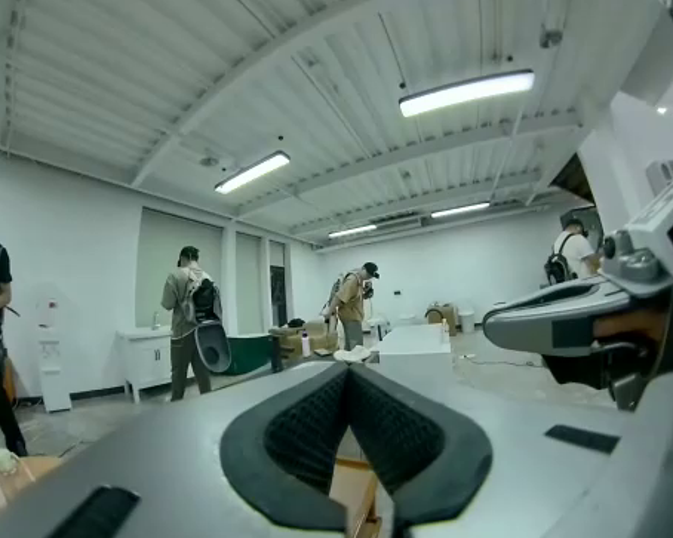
What's the distance from my viewpoint to the spot at pixel 163,236? No need to be exact. Use a full sentence.
Looking through the camera, the spot at pixel 163,236 is about 10 feet away.
What's the distance from my viewpoint to the spot at pixel 531,233? No need to be exact. Use a full sentence.
The range from the camera to the spot at pixel 531,233 is 14 feet.
what is distance of the spot at pixel 392,120 to the camera
No need to be exact. Use a full sentence.
The spot at pixel 392,120 has a depth from the camera of 7 feet.
Estimate depth: the spot at pixel 473,340. No need to be exact. Use a full sentence.
The scene depth at the spot at pixel 473,340 is 12 feet.
Tell which is farther away: the spot at pixel 209,206 or the spot at pixel 233,240. Use a full sentence.
Between the spot at pixel 209,206 and the spot at pixel 233,240, the one lying at greater depth is the spot at pixel 233,240.
Distance of the spot at pixel 317,337 from the lens? No need to be exact. Use a full sentence.
The camera is separated from the spot at pixel 317,337 by 12 feet.
Estimate the true distance between the spot at pixel 163,236 and the spot at pixel 473,340. No need to be exact. Use a full sentence.
Taking depth into account, the spot at pixel 163,236 and the spot at pixel 473,340 are 18 feet apart.
Find the real distance, not the image one, between the spot at pixel 209,206 and the spot at pixel 233,240. No need to be exact. Use a full sentence.
The segment joining the spot at pixel 209,206 and the spot at pixel 233,240 has a length of 3 feet.
